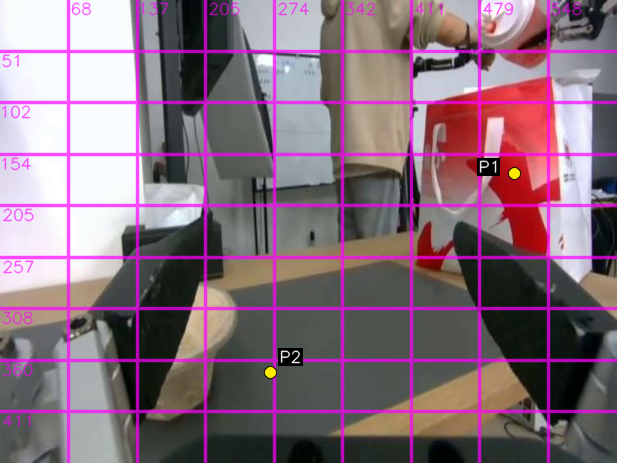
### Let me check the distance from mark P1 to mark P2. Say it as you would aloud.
Forty-seven centimetres.

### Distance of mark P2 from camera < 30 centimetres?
No.

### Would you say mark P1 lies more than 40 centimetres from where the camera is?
Yes.

